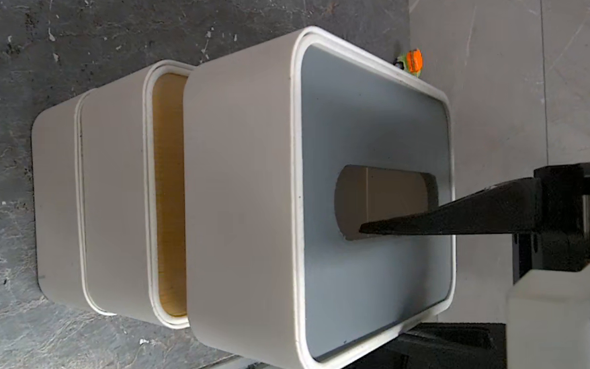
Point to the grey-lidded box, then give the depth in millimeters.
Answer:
[246, 202], 165 millimeters

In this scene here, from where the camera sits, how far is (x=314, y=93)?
0.170m

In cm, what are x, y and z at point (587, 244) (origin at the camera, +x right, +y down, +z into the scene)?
(11.6, 2.4, 20.2)

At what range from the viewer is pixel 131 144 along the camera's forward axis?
0.670 feet

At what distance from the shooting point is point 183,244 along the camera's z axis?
21.1 cm

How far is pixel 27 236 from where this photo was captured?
10.29 inches

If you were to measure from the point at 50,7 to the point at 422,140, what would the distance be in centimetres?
24.8

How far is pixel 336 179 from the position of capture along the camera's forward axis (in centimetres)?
18.1

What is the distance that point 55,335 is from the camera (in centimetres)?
27.1

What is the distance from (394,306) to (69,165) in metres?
0.186

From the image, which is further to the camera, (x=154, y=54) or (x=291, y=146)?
(x=154, y=54)

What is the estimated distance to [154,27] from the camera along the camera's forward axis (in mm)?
358

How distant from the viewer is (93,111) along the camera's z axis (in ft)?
0.737

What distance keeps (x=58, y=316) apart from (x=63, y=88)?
143mm

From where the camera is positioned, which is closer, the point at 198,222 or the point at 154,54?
the point at 198,222

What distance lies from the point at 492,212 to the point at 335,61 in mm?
92

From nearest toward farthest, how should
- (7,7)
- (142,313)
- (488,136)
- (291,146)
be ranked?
1. (291,146)
2. (142,313)
3. (7,7)
4. (488,136)

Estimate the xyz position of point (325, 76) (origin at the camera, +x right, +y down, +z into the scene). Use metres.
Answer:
(0.010, -0.038, 0.177)
